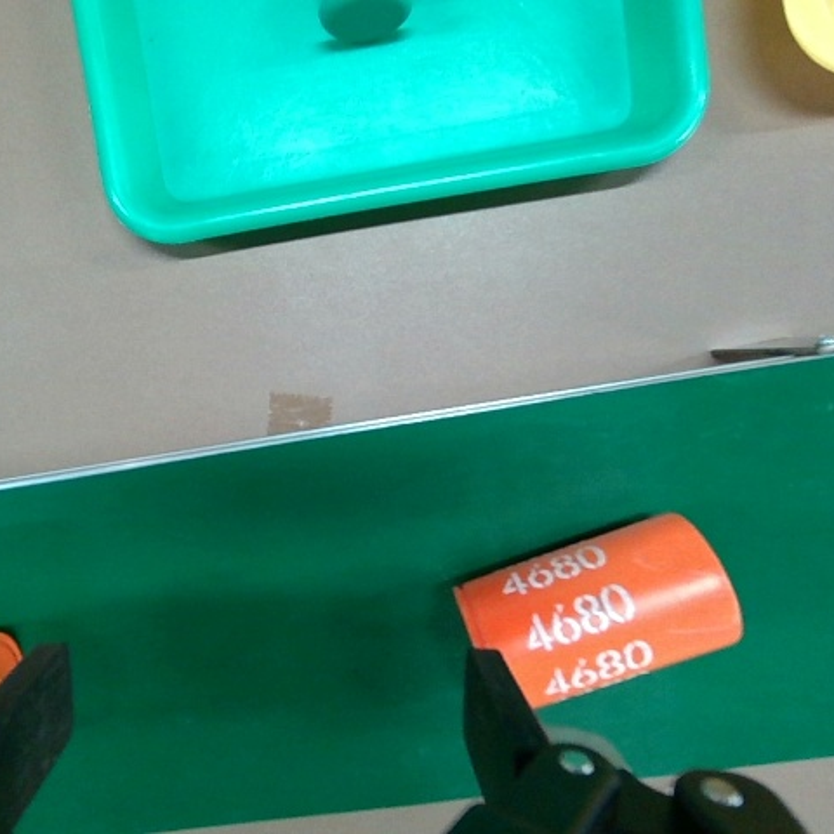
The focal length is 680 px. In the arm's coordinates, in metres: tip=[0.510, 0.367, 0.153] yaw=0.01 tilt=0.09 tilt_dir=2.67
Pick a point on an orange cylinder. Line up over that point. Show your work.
Orange cylinder: pixel (617, 607)
Spot straight below the gripper: (307, 560)
Error right in the image ~ 0.103 m
Error up in the image ~ -0.007 m
Image right, in the arm's axes = (cos(yaw), sin(yaw)) = (cos(0.01), sin(0.01)) = (1.000, 0.010)
Image up, in the arm's axes = (-sin(yaw), cos(yaw)) = (-0.010, 1.000)
Move = error right * image right + error up * image up = 0.103 * (1.000, 0.010) + (-0.007) * (-0.010, 1.000) = (0.103, -0.006) m
Target = tip + move = (0.510, 0.367) + (0.103, -0.006) = (0.613, 0.361) m
Length of the move = sqrt(0.103**2 + (-0.006)**2) = 0.103 m
Lined up before moving (within 0.02 m)? 0.103 >= 0.02, so no
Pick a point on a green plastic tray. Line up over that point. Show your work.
Green plastic tray: pixel (238, 122)
Spot straight below the gripper: (307, 560)
Error right in the image ~ -0.034 m
Error up in the image ~ 0.184 m
Image right, in the arm's axes = (cos(yaw), sin(yaw)) = (cos(0.01), sin(0.01)) = (1.000, 0.010)
Image up, in the arm's axes = (-sin(yaw), cos(yaw)) = (-0.010, 1.000)
Move = error right * image right + error up * image up = -0.034 * (1.000, 0.010) + 0.184 * (-0.010, 1.000) = (-0.036, 0.184) m
Target = tip + move = (0.510, 0.367) + (-0.036, 0.184) = (0.474, 0.551) m
Length of the move = sqrt((-0.036)**2 + 0.184**2) = 0.187 m
Lined up before moving (within 0.02 m)? 0.187 >= 0.02, so no
